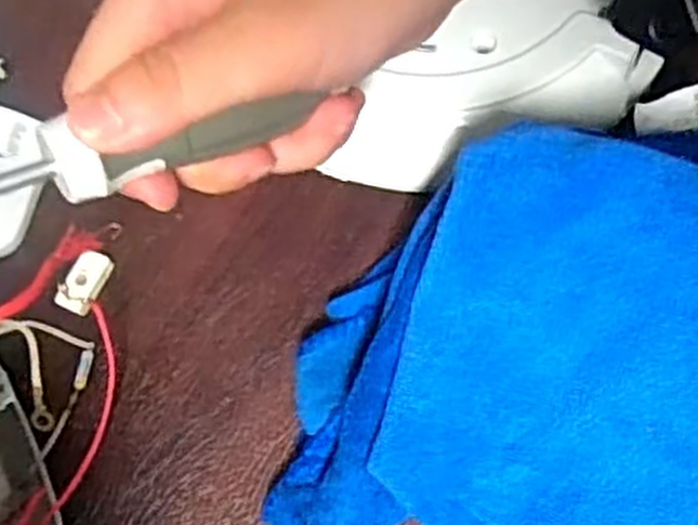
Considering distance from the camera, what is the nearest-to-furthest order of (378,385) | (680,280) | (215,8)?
(215,8) < (680,280) < (378,385)

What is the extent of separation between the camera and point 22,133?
0.367 m

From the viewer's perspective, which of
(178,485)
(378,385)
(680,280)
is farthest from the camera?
(178,485)

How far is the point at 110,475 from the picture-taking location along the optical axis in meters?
0.324

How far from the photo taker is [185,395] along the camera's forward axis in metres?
0.334

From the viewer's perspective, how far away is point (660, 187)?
0.250 meters

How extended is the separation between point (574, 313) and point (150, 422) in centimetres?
16.9

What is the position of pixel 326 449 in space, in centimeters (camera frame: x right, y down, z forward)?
(-0.8, 6.7, 30.0)

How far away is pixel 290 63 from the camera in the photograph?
0.219 m

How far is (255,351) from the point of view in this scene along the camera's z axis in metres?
0.337

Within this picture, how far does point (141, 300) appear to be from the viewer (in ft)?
1.141

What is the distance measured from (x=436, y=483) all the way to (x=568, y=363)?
0.190 ft

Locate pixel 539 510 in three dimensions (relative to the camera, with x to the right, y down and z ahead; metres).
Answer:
(0.061, 0.079, 0.260)

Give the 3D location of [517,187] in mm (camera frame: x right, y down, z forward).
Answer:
(52, -23, 263)

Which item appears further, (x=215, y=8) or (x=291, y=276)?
(x=291, y=276)

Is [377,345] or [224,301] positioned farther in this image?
[224,301]

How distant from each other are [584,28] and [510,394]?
147 mm

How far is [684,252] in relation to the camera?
24.4 cm

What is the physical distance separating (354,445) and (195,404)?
0.266ft

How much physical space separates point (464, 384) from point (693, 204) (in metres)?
0.087

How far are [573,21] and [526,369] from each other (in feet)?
0.466

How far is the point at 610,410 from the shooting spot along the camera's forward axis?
0.816ft

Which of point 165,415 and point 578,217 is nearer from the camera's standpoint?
point 578,217
